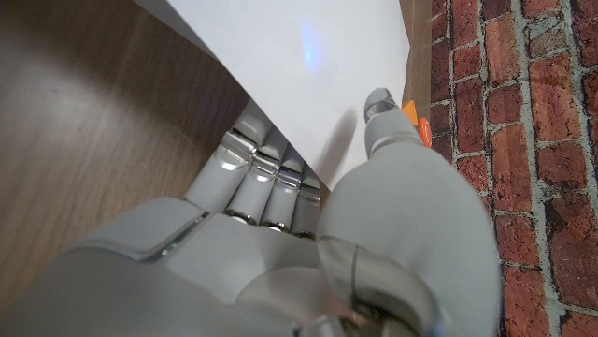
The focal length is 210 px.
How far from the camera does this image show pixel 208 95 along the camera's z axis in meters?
0.152

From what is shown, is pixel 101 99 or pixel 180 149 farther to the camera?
pixel 180 149

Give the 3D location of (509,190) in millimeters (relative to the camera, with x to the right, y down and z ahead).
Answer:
(451, 29, 452)

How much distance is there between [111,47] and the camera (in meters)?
0.115

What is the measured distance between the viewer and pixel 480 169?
19.40 inches

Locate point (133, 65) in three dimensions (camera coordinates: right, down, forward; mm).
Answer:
(-99, -60, 122)

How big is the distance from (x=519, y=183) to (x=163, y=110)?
0.636 meters

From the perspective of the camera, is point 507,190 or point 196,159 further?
point 507,190

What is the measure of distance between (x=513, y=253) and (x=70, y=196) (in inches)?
25.63

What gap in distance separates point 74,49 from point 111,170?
0.191 feet

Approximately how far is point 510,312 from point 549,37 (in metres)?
0.542

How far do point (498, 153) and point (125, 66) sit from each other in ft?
2.155

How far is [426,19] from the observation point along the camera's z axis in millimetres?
613

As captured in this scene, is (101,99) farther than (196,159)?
No

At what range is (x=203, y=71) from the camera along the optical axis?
0.150 meters

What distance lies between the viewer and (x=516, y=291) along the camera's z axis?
411 mm

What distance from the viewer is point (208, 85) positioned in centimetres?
15.2

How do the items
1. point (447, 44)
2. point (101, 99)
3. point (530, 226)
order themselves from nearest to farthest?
point (101, 99) < point (530, 226) < point (447, 44)

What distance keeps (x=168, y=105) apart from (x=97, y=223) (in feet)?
0.238

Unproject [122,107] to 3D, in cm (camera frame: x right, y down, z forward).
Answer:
(-10.2, -3.6, 11.7)

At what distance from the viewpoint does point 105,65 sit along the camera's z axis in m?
0.113

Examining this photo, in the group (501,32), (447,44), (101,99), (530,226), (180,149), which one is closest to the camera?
(101,99)

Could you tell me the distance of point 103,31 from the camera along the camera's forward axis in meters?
0.113
